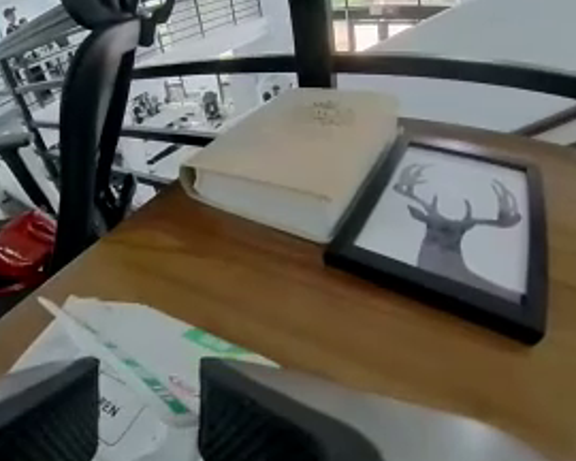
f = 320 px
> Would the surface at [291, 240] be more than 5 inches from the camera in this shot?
Yes
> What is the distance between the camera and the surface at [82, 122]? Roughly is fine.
10 inches
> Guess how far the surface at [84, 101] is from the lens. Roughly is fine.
10 inches
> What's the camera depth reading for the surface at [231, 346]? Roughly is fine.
8 inches
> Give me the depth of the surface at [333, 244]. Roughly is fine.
10 inches
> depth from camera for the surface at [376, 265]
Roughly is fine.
9 inches
